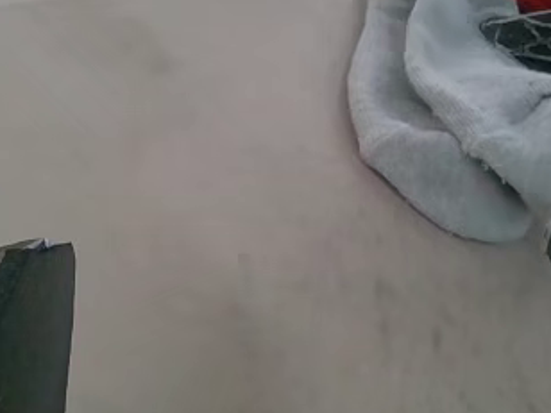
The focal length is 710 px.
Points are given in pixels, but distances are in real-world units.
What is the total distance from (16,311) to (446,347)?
0.127 m

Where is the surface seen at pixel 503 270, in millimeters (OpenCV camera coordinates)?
(69, 20, 217)

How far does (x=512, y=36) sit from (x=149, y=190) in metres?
0.195

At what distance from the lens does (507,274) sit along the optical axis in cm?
21.6

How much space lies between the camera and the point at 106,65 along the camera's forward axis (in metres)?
0.183

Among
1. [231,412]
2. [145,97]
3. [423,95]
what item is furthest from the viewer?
[423,95]

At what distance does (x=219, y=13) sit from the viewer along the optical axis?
235 millimetres

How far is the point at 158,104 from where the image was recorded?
0.601 ft

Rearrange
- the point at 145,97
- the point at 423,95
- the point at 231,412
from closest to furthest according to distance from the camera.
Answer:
the point at 231,412, the point at 145,97, the point at 423,95

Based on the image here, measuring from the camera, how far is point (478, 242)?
220mm

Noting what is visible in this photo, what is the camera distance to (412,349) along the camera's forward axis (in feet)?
0.557

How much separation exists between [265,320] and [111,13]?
0.105m

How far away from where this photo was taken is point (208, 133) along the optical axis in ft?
0.610

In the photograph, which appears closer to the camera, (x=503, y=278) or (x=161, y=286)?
(x=161, y=286)

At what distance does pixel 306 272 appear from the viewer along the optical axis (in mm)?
168

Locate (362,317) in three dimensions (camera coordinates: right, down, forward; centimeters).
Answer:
(2.0, 2.6, 16.8)

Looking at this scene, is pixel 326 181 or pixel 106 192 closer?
pixel 106 192

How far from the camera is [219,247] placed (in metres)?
0.158

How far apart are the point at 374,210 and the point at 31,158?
9.8cm

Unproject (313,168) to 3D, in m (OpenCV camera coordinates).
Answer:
(0.011, -0.011, 0.201)

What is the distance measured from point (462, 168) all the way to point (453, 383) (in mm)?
75

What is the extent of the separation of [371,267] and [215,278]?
0.161 ft

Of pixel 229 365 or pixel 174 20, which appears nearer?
pixel 229 365
